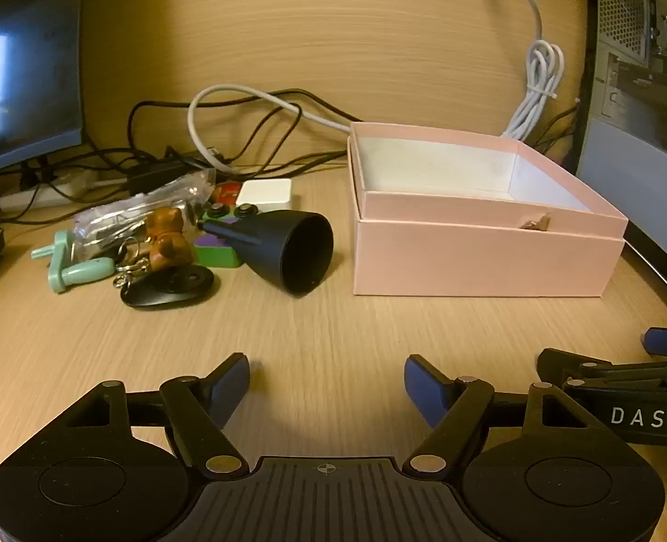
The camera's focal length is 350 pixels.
Q: The spot at pixel [435, 225] and the spot at pixel [370, 161]: which of them is farther from the lens?
a: the spot at pixel [435, 225]
b: the spot at pixel [370, 161]
A: b
Q: Which is closer: the spot at pixel [499, 57], the spot at pixel [466, 366]?
a: the spot at pixel [466, 366]
b: the spot at pixel [499, 57]
A: a
Q: Along the viewing direction, how far away is the spot at pixel [261, 97]?
a: 14.1 inches
b: 9.2 inches
c: 6.0 inches
A: a
Q: distance the spot at pixel [370, 161] and the spot at pixel [261, 97]
a: 12.6 inches
b: 5.8 inches
c: 27.3 inches
d: 2.7 inches
A: b
Q: what is distance between the spot at pixel [284, 157] and the spot at pixel [499, 57]
a: 22.9 inches
b: 3.4 inches
c: 6.4 inches
d: 12.1 inches
A: d
